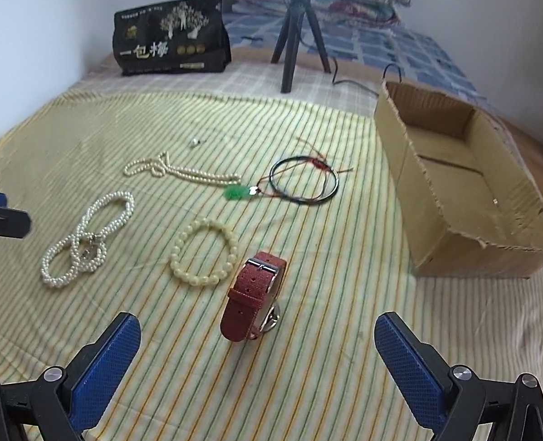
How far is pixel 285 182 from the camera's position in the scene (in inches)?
10.83

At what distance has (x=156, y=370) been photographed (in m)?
0.162

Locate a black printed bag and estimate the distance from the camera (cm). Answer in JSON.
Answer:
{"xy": [171, 43], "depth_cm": 42.3}

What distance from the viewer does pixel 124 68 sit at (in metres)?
0.461

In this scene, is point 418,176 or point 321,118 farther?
point 321,118

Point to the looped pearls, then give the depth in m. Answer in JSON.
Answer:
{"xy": [89, 238], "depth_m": 0.224}

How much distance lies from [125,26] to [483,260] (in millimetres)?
659

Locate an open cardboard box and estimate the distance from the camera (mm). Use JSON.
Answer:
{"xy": [467, 186], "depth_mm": 286}

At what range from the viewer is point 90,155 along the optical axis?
0.300 metres

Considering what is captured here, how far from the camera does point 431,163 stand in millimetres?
305

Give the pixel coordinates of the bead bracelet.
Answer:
[203,259]

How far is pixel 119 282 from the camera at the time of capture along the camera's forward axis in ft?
0.665

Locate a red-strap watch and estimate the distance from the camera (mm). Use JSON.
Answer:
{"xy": [254, 295], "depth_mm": 151}

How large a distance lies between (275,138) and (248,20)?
2.788 ft

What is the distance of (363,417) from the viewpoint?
0.146m

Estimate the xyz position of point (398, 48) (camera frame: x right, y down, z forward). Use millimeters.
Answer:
(446, -601, 763)

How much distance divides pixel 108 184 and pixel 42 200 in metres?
0.099

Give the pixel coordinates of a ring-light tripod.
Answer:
(291, 45)

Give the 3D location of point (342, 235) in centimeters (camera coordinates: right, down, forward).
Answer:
(6.2, 1.3, 23.8)

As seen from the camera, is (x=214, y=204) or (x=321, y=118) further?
(x=321, y=118)

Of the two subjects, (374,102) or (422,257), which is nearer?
(422,257)

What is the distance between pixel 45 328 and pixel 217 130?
29.0 centimetres

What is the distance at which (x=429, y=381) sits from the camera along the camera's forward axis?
62mm
